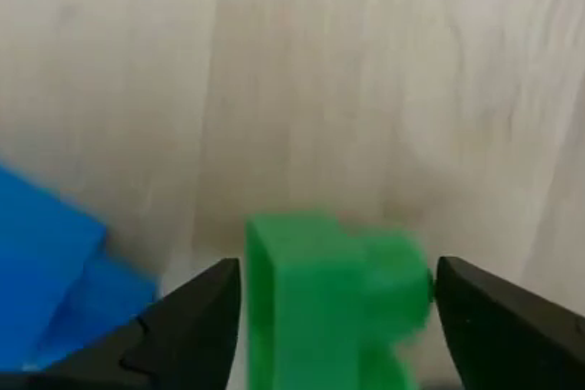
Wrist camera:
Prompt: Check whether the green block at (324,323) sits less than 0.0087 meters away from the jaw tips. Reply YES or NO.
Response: NO.

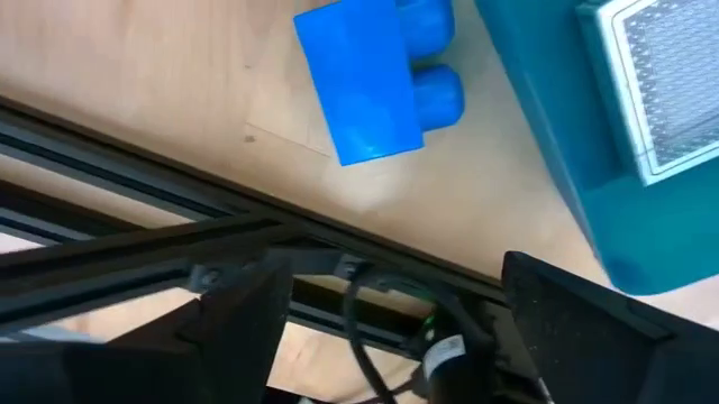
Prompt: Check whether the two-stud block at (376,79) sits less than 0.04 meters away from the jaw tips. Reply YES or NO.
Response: NO.

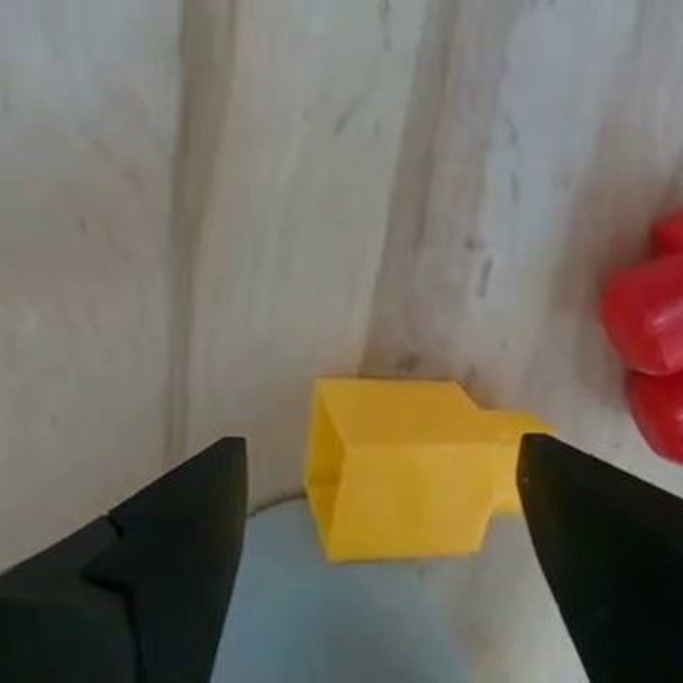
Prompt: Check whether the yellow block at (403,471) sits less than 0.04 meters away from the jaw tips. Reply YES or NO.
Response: YES.

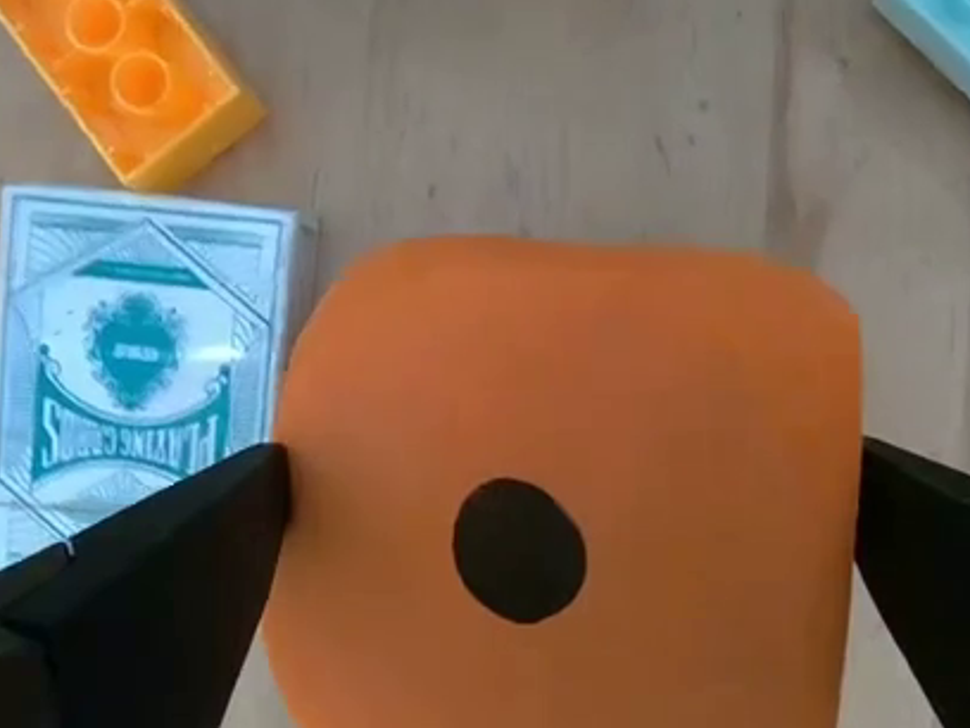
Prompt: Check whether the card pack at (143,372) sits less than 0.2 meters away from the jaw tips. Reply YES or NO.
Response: YES.

